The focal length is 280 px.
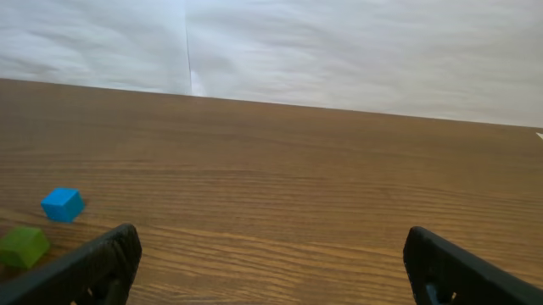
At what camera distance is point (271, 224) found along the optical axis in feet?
1.077

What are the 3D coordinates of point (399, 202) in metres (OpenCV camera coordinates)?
(0.176, 0.065, 0.377)

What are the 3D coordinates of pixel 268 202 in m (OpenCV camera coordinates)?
(-0.002, 0.061, 0.360)

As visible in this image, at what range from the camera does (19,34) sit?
0.599 metres

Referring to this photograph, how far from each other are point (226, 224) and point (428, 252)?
0.875 feet

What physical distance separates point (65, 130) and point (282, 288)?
45.9 centimetres

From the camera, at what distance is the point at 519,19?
0.498 meters

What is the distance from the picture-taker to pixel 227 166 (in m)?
0.420

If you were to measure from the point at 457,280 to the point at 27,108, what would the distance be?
709mm

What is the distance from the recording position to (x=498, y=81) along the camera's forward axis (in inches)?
22.15

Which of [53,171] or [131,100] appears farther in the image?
[131,100]

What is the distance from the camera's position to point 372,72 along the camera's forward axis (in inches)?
22.58

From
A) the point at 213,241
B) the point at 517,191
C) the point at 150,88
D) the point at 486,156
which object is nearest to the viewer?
the point at 213,241

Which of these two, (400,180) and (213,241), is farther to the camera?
(400,180)

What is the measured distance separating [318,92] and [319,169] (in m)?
0.240

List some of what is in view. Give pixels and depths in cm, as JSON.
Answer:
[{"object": "blue cube", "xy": [62, 204], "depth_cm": 29.9}, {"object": "green cube", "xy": [23, 246], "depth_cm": 25.4}, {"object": "white backdrop", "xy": [339, 51], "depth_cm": 55.6}]

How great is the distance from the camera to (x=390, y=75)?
57.5cm

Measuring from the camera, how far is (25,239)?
259mm
